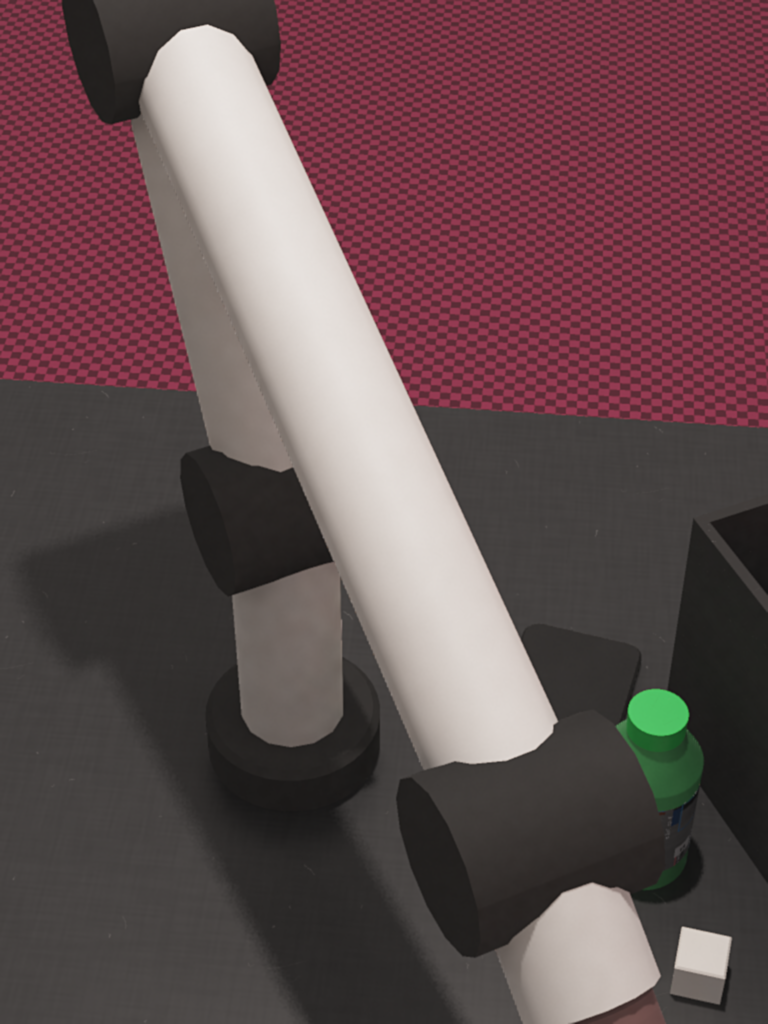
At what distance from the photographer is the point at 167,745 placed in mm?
1121

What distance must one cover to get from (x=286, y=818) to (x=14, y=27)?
2.49 meters

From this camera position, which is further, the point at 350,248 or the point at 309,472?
the point at 350,248

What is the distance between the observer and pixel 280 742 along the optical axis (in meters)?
1.07

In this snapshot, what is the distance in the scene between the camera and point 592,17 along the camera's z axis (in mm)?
3324

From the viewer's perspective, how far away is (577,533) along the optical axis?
48.94 inches

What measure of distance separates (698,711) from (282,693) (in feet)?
0.75

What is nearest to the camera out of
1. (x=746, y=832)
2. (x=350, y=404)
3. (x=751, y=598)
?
(x=350, y=404)

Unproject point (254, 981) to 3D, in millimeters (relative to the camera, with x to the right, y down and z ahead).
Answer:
(-66, 241, 1010)

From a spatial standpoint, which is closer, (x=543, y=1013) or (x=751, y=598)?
(x=543, y=1013)

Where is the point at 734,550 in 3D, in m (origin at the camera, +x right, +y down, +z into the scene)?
(0.184, 0.020, 1.033)

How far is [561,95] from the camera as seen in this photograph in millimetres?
3151

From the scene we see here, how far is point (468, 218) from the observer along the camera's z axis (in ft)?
9.55

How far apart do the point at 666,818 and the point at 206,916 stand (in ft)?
0.81

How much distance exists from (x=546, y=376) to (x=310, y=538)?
1725mm

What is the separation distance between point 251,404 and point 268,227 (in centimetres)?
12.2

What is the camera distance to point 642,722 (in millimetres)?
983

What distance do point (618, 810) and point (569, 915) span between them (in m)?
0.04

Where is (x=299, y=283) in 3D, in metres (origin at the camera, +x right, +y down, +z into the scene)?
(-0.036, -0.097, 0.834)

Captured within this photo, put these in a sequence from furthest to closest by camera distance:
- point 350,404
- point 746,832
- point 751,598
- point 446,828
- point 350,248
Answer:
point 350,248
point 746,832
point 751,598
point 350,404
point 446,828

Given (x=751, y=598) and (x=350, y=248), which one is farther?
(x=350, y=248)

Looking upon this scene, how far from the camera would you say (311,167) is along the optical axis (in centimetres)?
300.7

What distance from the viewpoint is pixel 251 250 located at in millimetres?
842
